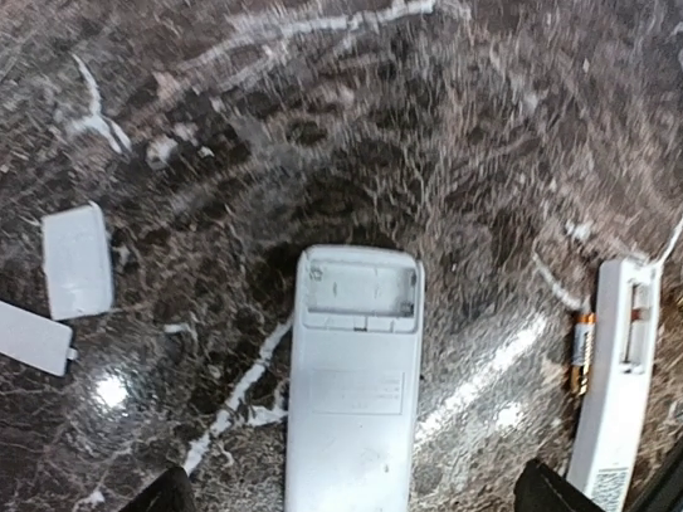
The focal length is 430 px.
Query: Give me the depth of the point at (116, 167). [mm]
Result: Around 183 millimeters
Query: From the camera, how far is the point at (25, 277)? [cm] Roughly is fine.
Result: Around 17 centimeters
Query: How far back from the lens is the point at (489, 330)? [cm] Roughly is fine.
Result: Around 20 centimeters
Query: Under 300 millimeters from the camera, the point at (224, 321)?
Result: Yes
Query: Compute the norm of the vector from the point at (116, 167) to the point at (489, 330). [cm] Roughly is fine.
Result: Around 20 centimeters
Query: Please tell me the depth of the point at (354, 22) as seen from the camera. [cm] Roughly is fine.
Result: Around 21 centimeters
